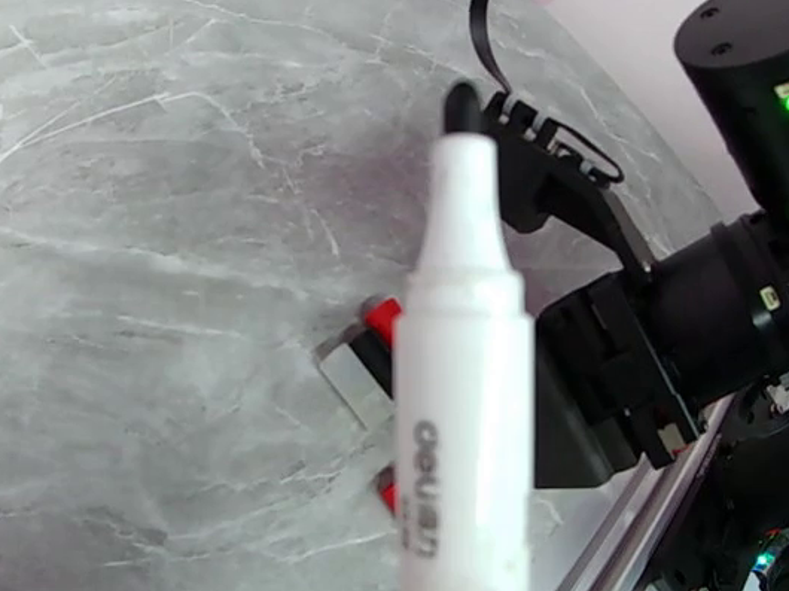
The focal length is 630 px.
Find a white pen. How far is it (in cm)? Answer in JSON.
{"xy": [462, 426], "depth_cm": 6.0}
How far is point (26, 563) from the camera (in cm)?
16.6
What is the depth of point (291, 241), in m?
0.273
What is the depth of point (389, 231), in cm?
30.5
